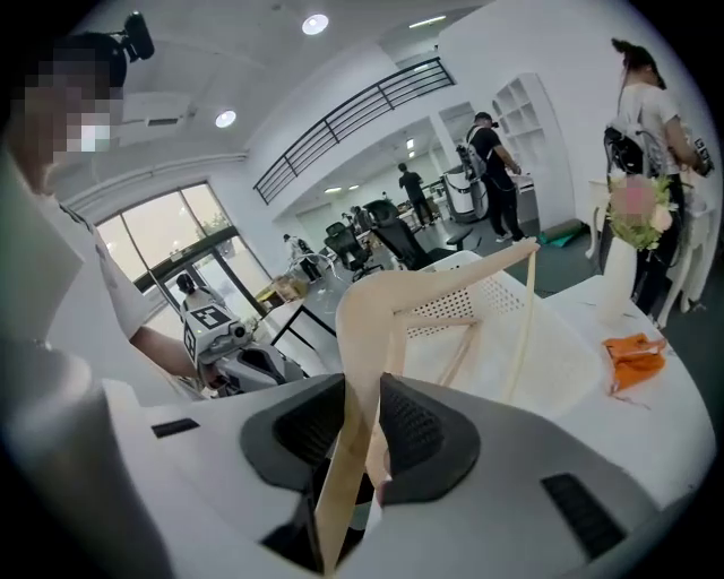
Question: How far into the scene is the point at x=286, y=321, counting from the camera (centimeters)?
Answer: Approx. 127.4 centimeters

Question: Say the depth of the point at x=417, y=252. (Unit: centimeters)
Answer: Approx. 110.9 centimeters

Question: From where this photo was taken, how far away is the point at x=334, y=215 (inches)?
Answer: Approx. 191.3 inches

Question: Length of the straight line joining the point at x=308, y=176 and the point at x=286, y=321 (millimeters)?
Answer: Approx. 4323 millimeters

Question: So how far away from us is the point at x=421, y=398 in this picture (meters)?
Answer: Approx. 0.072 meters

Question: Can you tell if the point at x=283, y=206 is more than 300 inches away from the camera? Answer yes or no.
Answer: No

